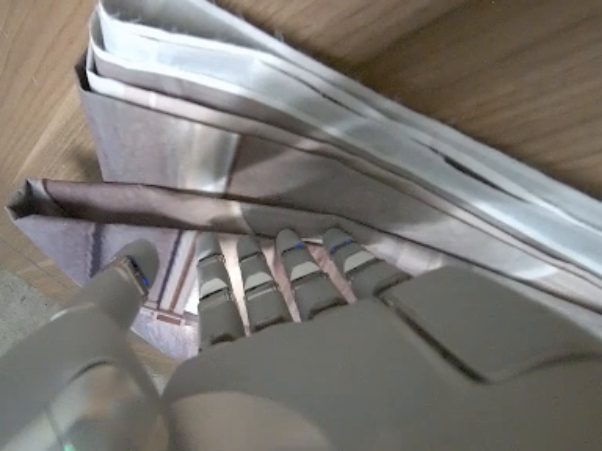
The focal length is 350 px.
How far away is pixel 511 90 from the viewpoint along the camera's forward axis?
146 millimetres

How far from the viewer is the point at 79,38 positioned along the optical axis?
0.581 feet

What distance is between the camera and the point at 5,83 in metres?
0.227

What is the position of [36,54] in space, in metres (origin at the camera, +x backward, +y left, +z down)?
(-0.195, 0.170, -0.103)

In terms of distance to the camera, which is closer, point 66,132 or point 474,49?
point 474,49

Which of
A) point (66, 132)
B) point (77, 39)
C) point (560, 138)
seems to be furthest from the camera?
point (66, 132)

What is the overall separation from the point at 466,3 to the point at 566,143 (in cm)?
6.3

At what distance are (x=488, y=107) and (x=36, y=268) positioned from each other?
0.755 meters

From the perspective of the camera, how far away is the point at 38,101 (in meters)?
0.231

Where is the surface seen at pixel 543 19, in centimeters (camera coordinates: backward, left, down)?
(-12.9, -7.1, -5.8)

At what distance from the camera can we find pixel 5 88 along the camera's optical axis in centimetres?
23.1

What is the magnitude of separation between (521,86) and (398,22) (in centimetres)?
4.7

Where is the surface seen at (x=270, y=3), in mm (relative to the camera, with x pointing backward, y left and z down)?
(-140, 13, -80)

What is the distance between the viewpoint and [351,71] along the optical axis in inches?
5.86

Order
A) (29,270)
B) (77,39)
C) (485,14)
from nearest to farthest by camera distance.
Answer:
(485,14), (77,39), (29,270)

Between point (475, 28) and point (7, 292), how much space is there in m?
0.944

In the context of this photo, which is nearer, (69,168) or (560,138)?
(560,138)

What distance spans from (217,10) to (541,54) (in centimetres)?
11.3

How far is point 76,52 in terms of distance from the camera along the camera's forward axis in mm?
185

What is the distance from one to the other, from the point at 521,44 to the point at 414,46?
0.031m

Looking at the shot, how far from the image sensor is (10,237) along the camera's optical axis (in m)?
0.511

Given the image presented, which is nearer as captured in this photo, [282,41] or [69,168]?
[282,41]

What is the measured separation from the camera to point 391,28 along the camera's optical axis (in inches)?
5.50
